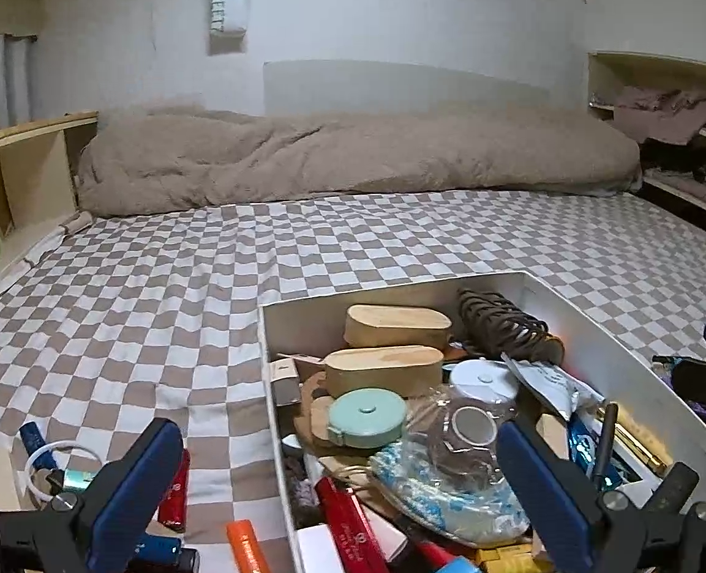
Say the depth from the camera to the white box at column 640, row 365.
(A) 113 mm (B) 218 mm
(B) 218 mm
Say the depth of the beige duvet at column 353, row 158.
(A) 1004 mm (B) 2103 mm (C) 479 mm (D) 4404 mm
(A) 1004 mm
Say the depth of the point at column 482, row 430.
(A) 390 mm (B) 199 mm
(B) 199 mm
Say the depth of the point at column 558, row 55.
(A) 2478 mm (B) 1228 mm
(B) 1228 mm
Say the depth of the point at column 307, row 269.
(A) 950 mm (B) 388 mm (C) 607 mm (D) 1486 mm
(C) 607 mm
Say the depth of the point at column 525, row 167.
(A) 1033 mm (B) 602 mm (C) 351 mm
(A) 1033 mm
